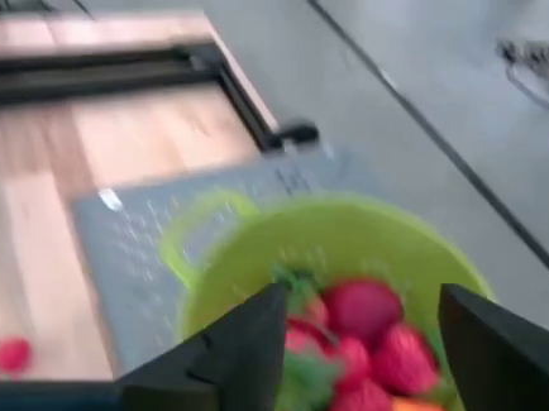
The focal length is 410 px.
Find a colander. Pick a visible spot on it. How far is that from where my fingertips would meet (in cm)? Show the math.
Where the fingertips would meet: at (364, 299), depth ~ 10.9 cm
Colander: at (343, 235), depth ~ 23.4 cm
Ahead = object depth - fingertip depth = 23.4 - 10.9 = 12.5 cm
Right of the fingertips ~ 0.0 cm
Down from the fingertips ~ -1.5 cm
Straight-line distance = sqrt(ahead**2 + right**2 + down**2) = sqrt(12.5**2 + 0.0**2 + (-1.5)**2) = 12.6 cm
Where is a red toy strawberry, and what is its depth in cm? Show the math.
Pixel: (405, 364)
Edge pixels: (384, 337), (422, 392)
Span in pixels = sqrt((422 - 384)**2 + (392 - 337)**2) = 67 px
Real span ~ 2.9 cm
Distance from the camera = focal length * real span / span in pixels = 410 * 2.9 / 67 = 17.7 cm
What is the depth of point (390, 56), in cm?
253.2
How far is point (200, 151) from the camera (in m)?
0.495
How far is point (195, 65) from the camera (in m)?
0.564
